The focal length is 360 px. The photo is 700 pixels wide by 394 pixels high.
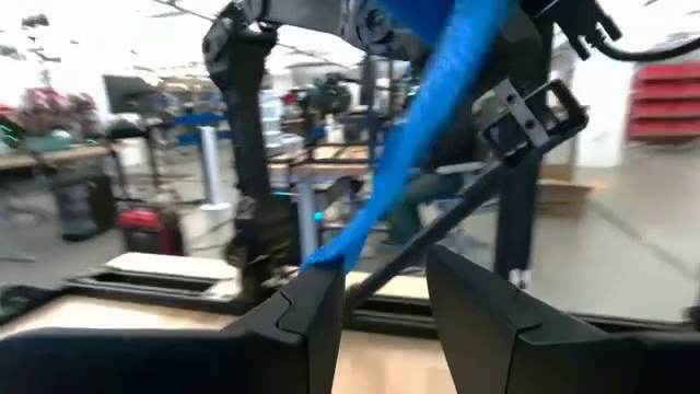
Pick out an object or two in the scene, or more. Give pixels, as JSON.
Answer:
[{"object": "blue bandage", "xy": [439, 99]}]

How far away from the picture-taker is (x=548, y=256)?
8.355 feet

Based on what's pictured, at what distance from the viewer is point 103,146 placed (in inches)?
129.13

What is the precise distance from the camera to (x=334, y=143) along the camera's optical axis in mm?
2481

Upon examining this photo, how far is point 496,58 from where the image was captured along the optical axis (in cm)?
20.5

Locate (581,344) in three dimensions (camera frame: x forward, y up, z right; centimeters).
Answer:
(4.4, -1.8, 2.9)

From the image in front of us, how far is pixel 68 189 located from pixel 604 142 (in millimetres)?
5732

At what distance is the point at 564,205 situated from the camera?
10.974 ft

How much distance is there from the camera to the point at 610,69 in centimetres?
413.6

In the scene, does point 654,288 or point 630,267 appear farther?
point 630,267

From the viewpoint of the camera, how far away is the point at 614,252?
8.396 feet

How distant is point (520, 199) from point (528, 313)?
379 millimetres

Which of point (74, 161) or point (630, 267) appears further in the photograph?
point (74, 161)

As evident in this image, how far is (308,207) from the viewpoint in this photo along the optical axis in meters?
2.166

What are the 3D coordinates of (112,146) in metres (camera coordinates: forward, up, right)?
(3.329, 0.511, -2.279)

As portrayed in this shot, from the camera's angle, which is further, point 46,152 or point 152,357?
point 46,152

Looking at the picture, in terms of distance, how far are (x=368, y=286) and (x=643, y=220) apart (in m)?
3.723

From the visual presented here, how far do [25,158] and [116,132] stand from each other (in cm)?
82.6
